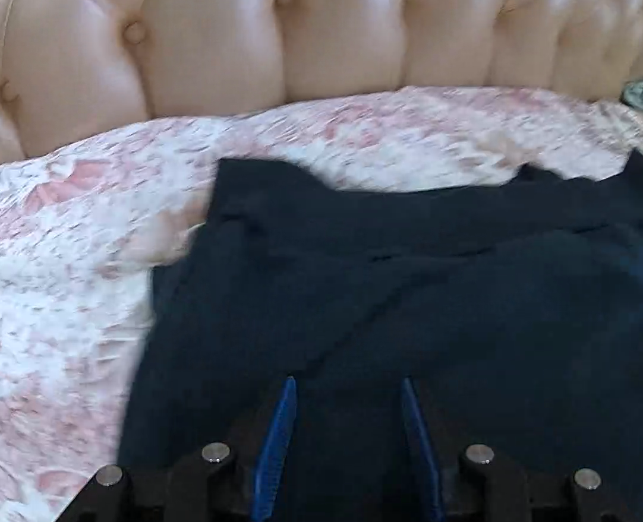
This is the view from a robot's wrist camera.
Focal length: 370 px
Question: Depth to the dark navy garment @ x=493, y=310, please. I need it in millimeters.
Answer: Roughly 135 mm.

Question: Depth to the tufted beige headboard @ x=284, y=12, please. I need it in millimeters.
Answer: Roughly 269 mm.

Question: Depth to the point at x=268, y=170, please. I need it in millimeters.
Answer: Roughly 200 mm.

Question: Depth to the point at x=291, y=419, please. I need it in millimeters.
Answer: Roughly 104 mm.

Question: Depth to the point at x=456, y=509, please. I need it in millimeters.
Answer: Roughly 55 mm.

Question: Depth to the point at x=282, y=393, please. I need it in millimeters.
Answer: Roughly 100 mm.

